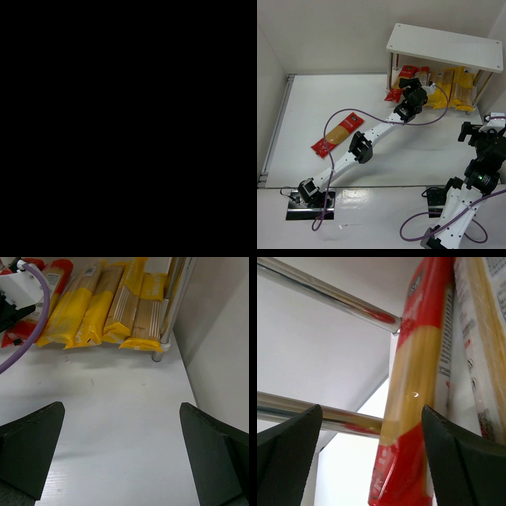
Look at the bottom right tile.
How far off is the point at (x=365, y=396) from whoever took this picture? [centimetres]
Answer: Roughly 56.4 centimetres from the viewpoint.
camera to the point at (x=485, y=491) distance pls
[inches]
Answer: Close to 2.4 inches.
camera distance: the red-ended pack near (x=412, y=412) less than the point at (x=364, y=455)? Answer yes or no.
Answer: Yes.
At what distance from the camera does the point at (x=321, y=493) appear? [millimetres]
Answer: Around 627 millimetres.
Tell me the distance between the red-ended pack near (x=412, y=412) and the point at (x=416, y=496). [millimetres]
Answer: It's about 65 millimetres.
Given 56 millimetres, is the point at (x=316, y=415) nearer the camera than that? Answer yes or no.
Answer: No.
